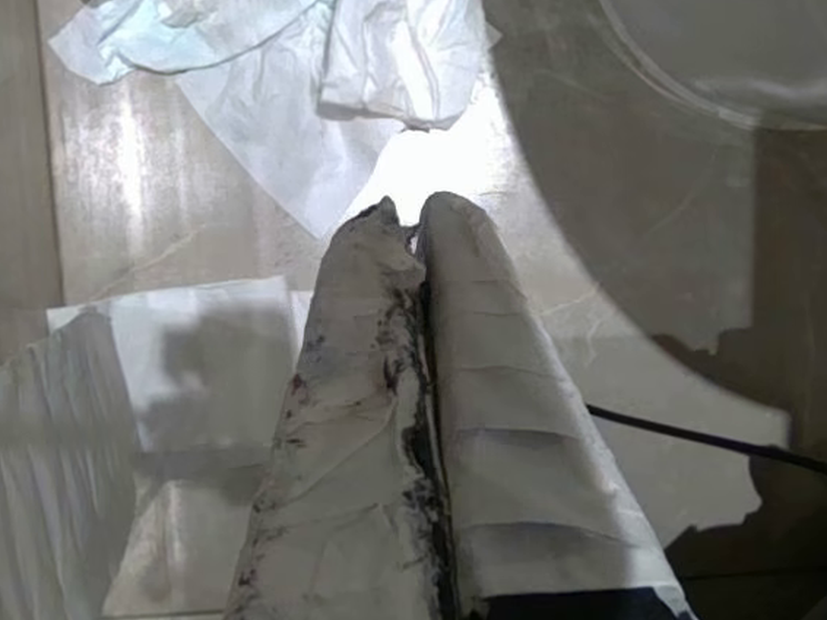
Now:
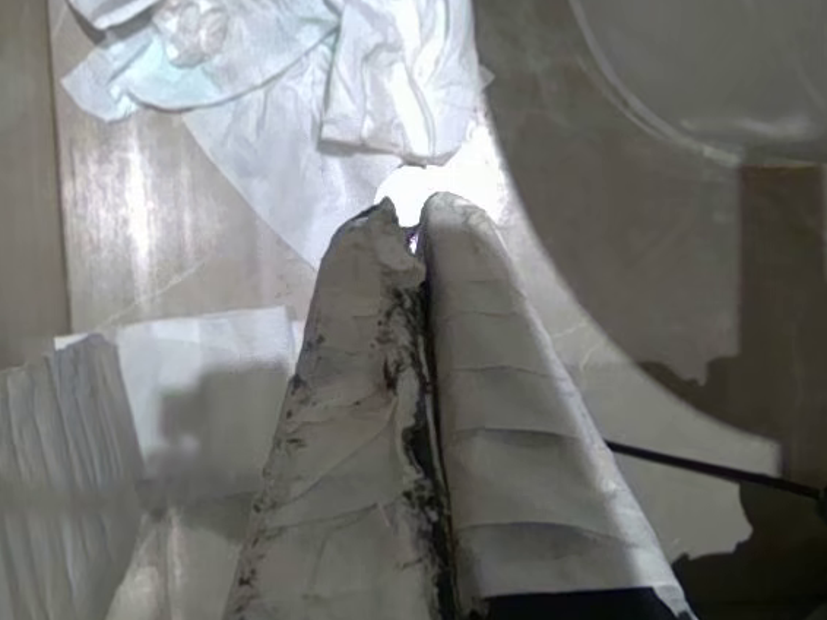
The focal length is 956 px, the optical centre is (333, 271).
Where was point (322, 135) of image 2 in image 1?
[321, 98]
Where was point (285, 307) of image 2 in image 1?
[284, 277]
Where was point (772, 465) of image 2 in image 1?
[782, 437]
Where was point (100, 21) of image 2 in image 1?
out of view
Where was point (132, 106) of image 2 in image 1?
[123, 68]
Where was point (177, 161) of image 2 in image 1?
[171, 125]
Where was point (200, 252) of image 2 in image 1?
[196, 219]
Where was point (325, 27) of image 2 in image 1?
out of view
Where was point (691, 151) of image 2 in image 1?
[706, 113]
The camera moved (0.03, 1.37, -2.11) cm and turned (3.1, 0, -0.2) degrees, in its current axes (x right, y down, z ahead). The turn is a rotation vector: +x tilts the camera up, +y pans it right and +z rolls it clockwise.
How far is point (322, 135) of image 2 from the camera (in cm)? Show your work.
In image 1: (321, 98)
Lens distortion: small
With the camera's turn undone = (321, 98) rotated by (-3.1, 0, 0.2) degrees = (322, 151)
Shift in y = 151 - 135 = 16 px
Pixels from centre = 151 - 271 = -120 px
Depth = (focal length × move down - pixels from centre × move ahead) / shift = (956 × 1.37 - (-120) × (-2.11)) / 16 = (1309.72 - 253.2) / 16 = 1056.52 / 16 = 66.0 cm
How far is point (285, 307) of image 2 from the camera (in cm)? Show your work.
In image 1: (284, 277)
Lens distortion: small
With the camera's turn undone = (284, 277) rotated by (-3.1, 0, 0.2) degrees = (284, 329)
Shift in y = 329 - 307 = 22 px
Pixels from centre = 329 - 271 = 58 px
Depth = (focal length × move down - pixels from centre × move ahead) / shift = (956 × 1.37 - 58 × (-2.11)) / 22 = (1309.72 - (-122.38)) / 22 = 1432.1 / 22 = 65.1 cm
